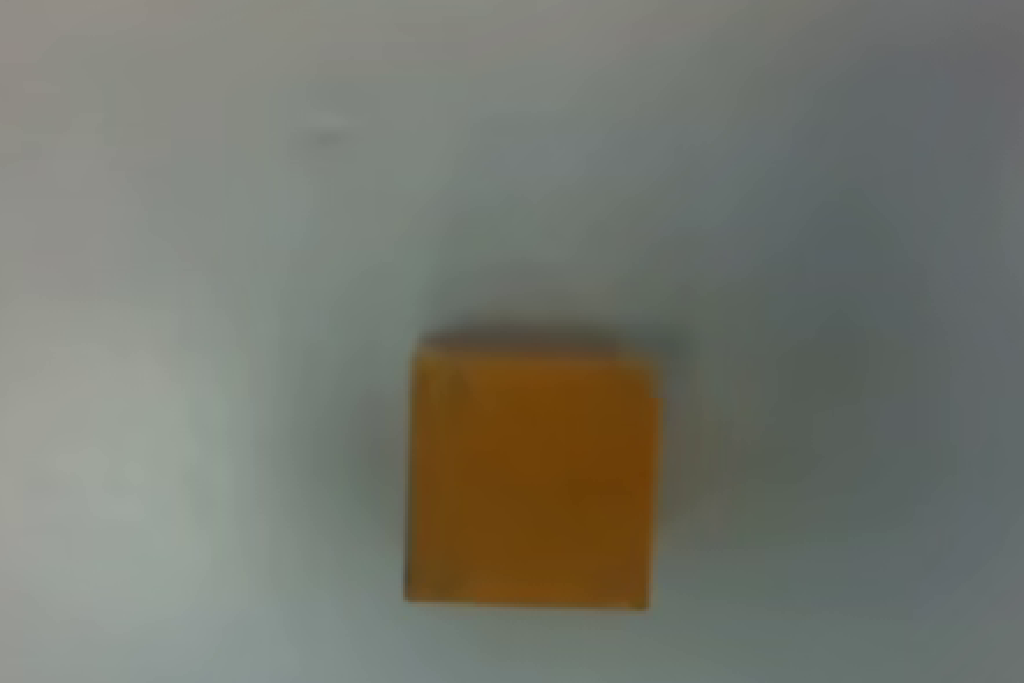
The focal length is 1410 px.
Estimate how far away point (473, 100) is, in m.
0.247
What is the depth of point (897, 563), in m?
0.261
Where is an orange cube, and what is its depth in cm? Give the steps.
Location: (534, 478)
Edges: (408, 464), (658, 473)
Size in pixels = √((658 − 408)² + (473 − 464)²) = 250 px
Real size ≈ 3.9 cm
Distance = focal length × real size ÷ size in pixels = 1410 × 3.9 ÷ 250 = 22.0 cm
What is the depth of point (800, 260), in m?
0.253
